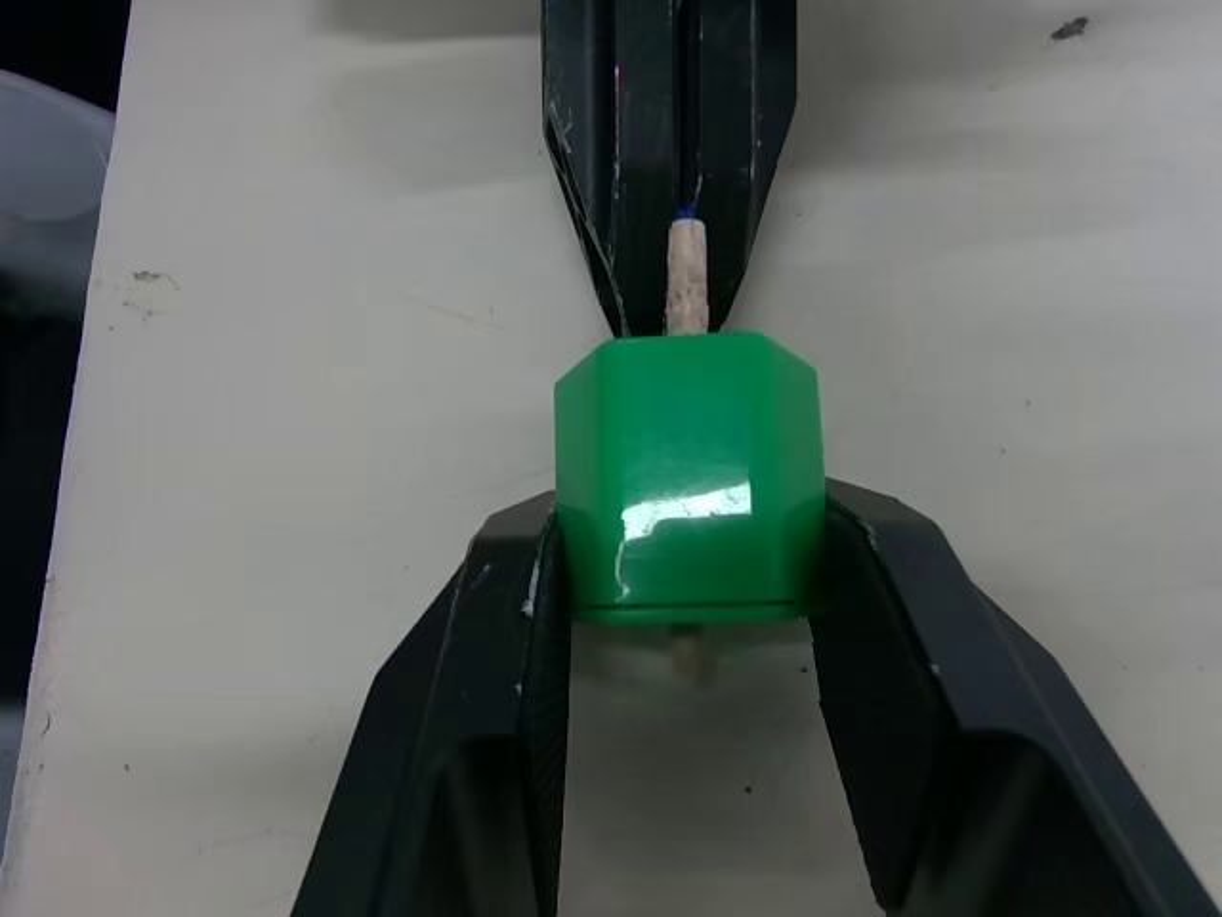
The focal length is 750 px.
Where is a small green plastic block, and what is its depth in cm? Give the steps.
Pixel: (690, 444)
Opposite edges: (683, 337), (696, 622)
Size in pixels = √((696 - 683)² + (622 - 337)²) = 285 px
True size ≈ 3.1 cm
Distance = focal length × true size / size in pixels = 750 × 3.1 / 285 = 8.2 cm
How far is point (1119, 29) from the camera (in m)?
0.121
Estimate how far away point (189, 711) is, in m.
0.095
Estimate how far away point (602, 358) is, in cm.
8.4
